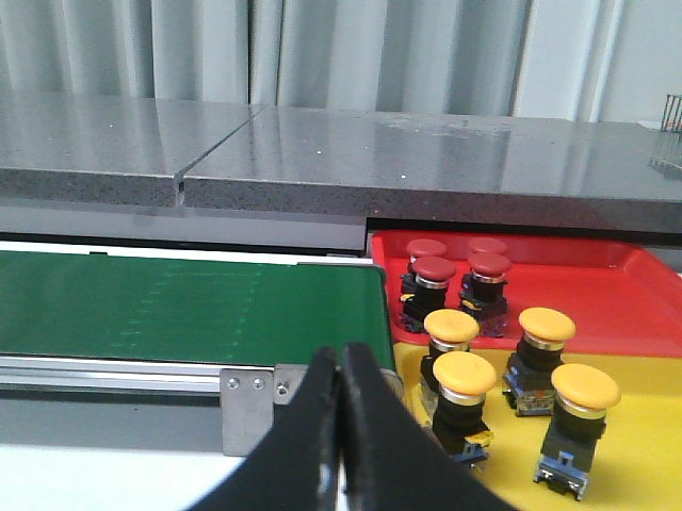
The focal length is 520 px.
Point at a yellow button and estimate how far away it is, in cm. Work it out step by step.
Pixel: (465, 373)
Endpoints: (434, 363), (495, 383)
Size in the image = √((495 − 434)² + (383 − 363)²) = 64 px
Real size ≈ 3.7 cm
Distance = focal length × real size ÷ size in the image = 520 × 3.7 ÷ 64 = 30.1 cm
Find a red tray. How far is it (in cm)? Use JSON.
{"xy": [621, 297], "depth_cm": 57.2}
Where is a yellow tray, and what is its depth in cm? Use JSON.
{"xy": [637, 458], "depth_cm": 35.9}
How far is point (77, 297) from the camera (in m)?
0.392
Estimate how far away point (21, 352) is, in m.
0.328
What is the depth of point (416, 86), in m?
1.201
